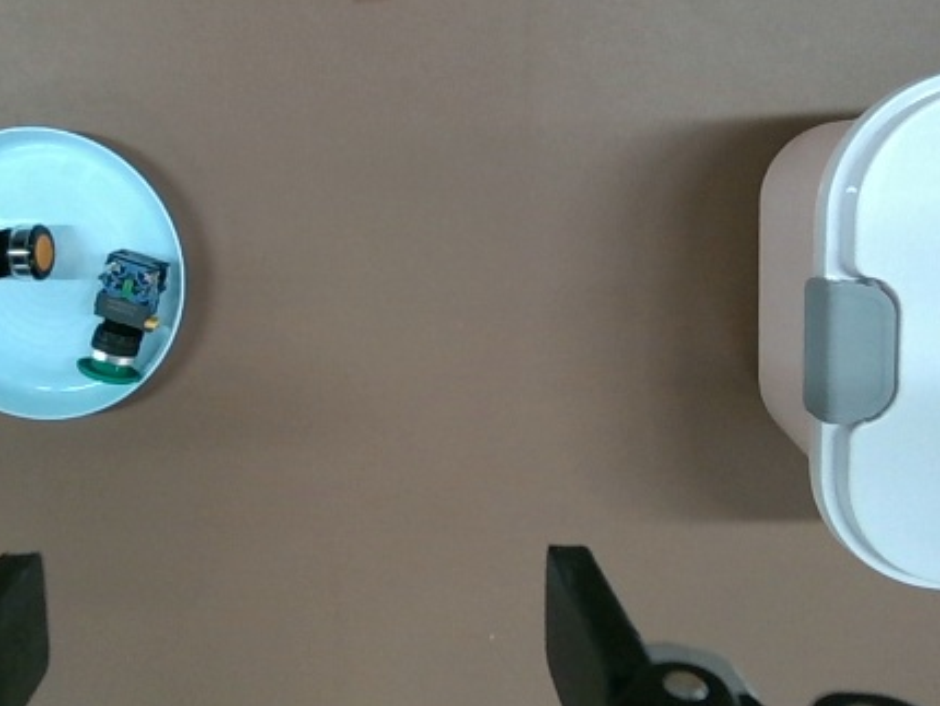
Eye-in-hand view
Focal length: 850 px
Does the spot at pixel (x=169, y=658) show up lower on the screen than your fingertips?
yes
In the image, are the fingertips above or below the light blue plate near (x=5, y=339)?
below
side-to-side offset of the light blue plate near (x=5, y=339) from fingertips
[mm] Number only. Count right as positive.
-218
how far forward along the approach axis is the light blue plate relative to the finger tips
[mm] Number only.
386
